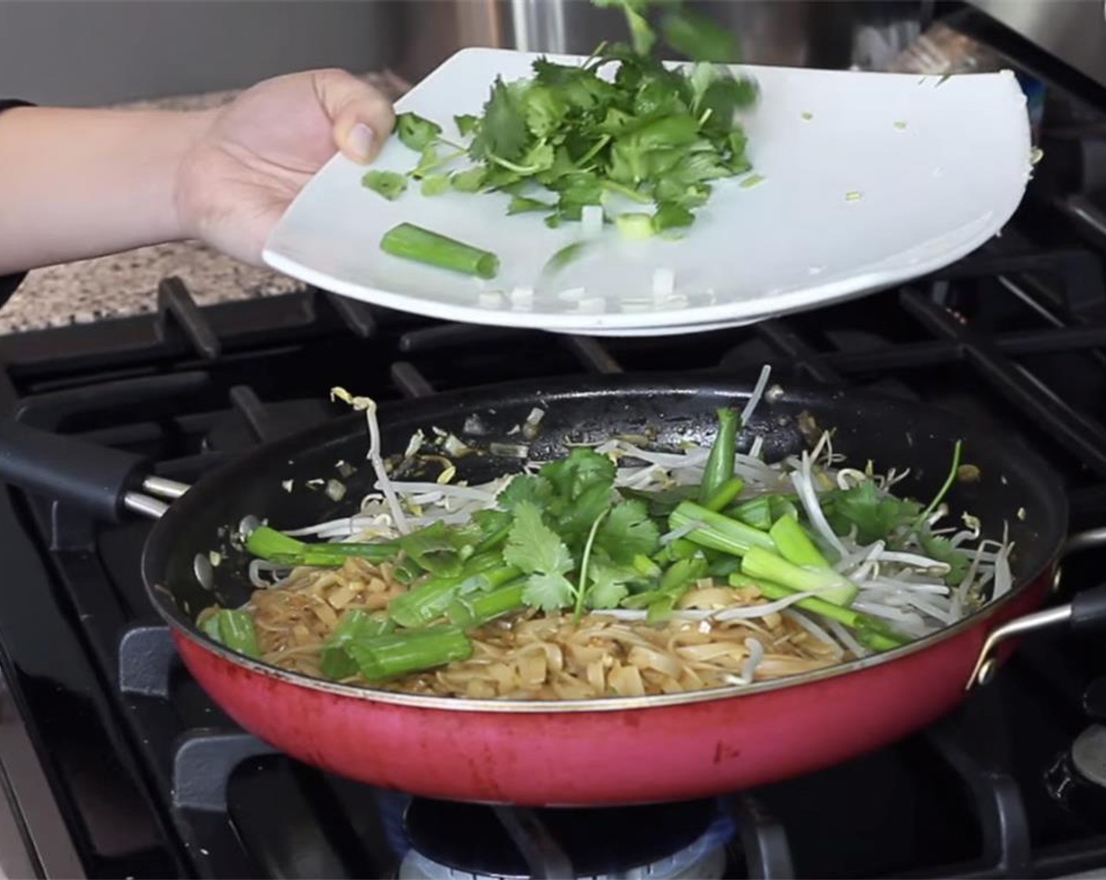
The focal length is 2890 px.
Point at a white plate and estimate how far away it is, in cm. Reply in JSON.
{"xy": [740, 248], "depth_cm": 100.8}
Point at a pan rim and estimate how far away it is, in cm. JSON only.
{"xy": [606, 703], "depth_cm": 83.9}
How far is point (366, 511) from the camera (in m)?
1.065
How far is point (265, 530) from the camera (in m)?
1.015
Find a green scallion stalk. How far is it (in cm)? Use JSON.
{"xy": [829, 610], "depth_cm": 94.9}
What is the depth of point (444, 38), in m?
1.502
